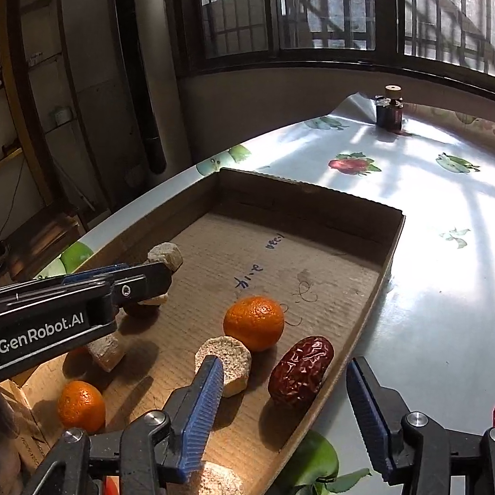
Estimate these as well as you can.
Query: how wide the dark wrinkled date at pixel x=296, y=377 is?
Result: 2.3 cm or so.
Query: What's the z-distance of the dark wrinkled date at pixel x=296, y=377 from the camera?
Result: I'd estimate 13.8 cm.
